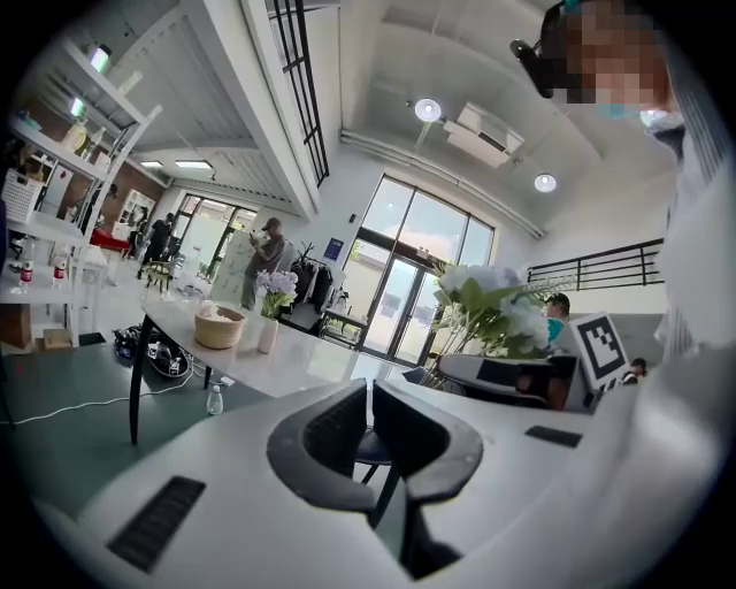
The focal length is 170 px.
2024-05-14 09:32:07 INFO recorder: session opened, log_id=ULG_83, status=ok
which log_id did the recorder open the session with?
The recorder opened the session with log_id ULG_83.
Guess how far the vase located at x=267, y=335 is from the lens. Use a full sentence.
Measured from the camera, the vase located at x=267, y=335 is 1.9 feet away.
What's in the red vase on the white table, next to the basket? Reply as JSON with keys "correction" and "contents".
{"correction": "the vase is pale pink or whitish, not red", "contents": "light purple flowers"}
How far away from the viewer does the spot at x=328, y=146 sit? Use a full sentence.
Looking through the camera, the spot at x=328, y=146 is about 10.5 feet away.
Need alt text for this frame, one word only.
Workspace
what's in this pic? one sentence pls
A fisheye view past a dark two-jaw gripper shows a bright, high-ceilinged room with a table holding flowers and a basket, shelves on the left, glass doors at the back and several people around.
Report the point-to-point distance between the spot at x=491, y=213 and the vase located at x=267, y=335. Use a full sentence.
The distance of the spot at x=491, y=213 from the vase located at x=267, y=335 is about 18.9 feet.
